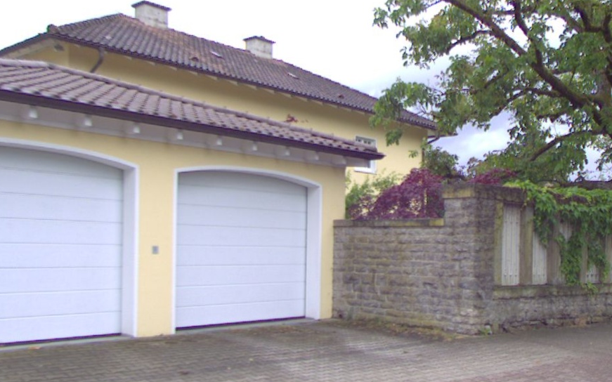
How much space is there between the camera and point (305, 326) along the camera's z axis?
10.3 meters

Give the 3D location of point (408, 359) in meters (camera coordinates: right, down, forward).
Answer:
(1.18, 1.86, 7.81)

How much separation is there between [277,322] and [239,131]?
9.41 ft

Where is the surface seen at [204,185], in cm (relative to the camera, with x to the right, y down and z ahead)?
(-145, -6, 1040)

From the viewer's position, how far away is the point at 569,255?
1130 cm

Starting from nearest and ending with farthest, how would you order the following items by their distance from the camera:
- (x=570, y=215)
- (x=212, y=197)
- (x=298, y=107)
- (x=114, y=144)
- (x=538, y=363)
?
(x=538, y=363) < (x=114, y=144) < (x=212, y=197) < (x=570, y=215) < (x=298, y=107)

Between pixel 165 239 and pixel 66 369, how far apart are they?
8.94 ft

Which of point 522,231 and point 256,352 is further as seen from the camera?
point 522,231

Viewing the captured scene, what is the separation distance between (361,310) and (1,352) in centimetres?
543

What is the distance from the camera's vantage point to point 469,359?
7923 mm

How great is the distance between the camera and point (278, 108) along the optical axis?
23.7 meters

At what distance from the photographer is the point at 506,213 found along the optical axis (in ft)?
34.1

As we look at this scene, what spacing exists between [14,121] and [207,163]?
8.53ft

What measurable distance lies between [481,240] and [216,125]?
400 centimetres

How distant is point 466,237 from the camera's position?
32.2ft

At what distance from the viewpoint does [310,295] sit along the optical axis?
38.1 ft

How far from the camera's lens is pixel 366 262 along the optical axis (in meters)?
11.2

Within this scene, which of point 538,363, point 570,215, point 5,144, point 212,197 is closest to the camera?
point 538,363

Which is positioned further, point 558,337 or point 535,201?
point 535,201

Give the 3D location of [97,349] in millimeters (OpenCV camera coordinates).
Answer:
(-2328, 1726, 8015)

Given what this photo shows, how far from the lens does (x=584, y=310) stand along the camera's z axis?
1141 cm

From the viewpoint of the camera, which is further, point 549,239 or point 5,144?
point 549,239

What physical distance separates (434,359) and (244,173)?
4.40 metres
